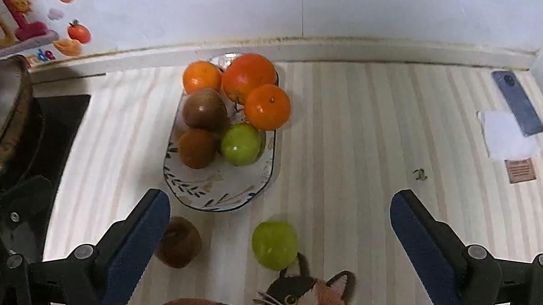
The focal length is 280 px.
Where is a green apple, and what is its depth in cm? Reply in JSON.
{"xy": [240, 144], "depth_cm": 35.8}
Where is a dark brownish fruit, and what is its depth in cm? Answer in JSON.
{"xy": [197, 148], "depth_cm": 35.8}
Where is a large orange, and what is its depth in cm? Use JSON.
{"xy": [249, 76], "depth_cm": 39.7}
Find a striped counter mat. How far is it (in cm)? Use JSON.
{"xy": [372, 131], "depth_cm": 41.6}
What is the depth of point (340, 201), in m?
0.36
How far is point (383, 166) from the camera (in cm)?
38.1
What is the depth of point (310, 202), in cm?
36.2
